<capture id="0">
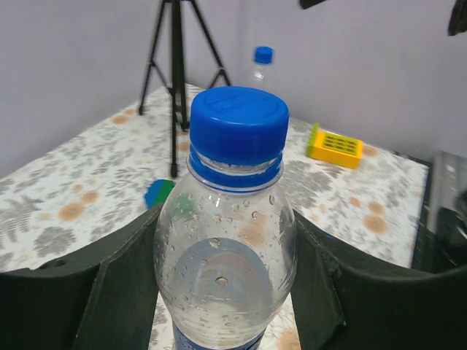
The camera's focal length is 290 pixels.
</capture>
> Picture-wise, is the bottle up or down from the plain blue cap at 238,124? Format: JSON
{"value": "down"}
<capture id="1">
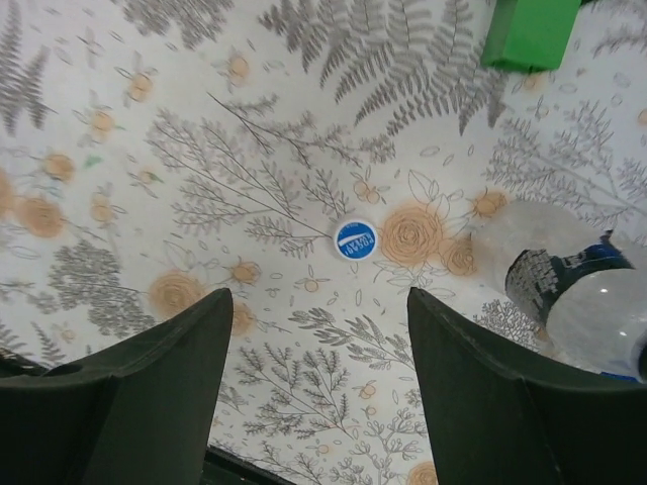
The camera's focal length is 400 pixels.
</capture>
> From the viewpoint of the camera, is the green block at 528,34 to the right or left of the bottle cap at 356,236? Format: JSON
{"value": "right"}
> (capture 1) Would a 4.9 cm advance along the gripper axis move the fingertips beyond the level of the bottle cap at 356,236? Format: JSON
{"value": false}
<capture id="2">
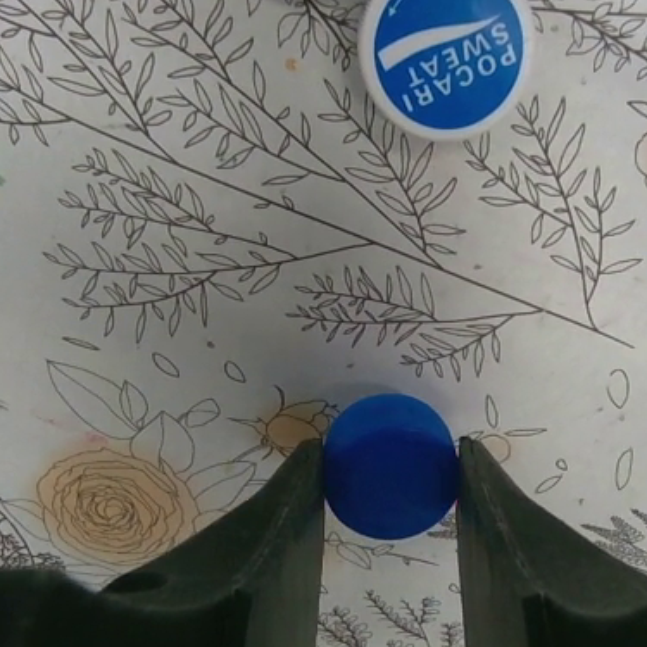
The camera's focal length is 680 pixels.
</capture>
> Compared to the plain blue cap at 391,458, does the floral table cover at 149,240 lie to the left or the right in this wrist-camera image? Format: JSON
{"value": "left"}
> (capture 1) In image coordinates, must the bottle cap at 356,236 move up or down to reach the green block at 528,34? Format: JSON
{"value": "up"}
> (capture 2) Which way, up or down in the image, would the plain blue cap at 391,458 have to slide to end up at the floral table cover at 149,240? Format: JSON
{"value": "up"}
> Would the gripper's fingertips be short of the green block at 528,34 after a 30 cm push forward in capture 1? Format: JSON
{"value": false}
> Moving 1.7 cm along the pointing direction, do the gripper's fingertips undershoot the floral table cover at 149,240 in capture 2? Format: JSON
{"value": true}
